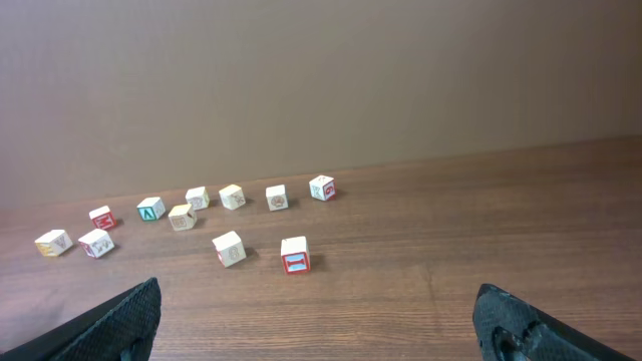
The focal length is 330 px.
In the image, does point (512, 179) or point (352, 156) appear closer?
point (512, 179)

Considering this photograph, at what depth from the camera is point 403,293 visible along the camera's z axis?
33.2 centimetres

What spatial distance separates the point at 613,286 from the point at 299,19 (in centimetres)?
52.3

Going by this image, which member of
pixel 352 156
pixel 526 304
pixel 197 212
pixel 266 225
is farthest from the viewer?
pixel 352 156

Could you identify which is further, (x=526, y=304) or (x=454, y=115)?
(x=454, y=115)

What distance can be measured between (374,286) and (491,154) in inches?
15.11

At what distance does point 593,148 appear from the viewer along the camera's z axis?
54.4 centimetres

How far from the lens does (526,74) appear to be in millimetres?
542

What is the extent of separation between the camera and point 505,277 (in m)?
0.328

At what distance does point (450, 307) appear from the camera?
0.306 m

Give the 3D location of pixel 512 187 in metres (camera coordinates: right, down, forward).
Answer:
(0.287, 0.011, 0.478)

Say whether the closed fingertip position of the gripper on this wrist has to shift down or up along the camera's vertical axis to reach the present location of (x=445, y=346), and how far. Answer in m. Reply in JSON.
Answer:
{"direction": "down", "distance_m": 0.106}

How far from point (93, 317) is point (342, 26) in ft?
1.785

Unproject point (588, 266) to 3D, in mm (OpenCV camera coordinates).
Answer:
(271, 87, 322)

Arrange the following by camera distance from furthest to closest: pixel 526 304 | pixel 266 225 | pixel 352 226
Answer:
pixel 266 225, pixel 352 226, pixel 526 304

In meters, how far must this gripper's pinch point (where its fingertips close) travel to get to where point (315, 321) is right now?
0.245

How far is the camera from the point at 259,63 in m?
0.562

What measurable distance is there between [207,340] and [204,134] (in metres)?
0.409

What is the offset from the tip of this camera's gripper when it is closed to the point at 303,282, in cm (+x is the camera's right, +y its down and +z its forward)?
(-1.6, 8.1, 27.4)

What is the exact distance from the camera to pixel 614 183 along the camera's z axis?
44.6cm

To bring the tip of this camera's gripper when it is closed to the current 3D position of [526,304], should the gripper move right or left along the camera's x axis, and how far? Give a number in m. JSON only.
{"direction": "right", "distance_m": 0.050}

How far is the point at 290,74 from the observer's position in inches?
22.31

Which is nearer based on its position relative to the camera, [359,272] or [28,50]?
[359,272]

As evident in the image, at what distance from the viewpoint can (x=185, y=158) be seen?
25.62 inches

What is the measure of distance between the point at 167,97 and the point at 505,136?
62.5 cm

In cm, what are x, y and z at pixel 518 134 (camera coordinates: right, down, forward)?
(36.5, -8.2, 58.8)

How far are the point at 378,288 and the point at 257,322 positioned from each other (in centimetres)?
13.0
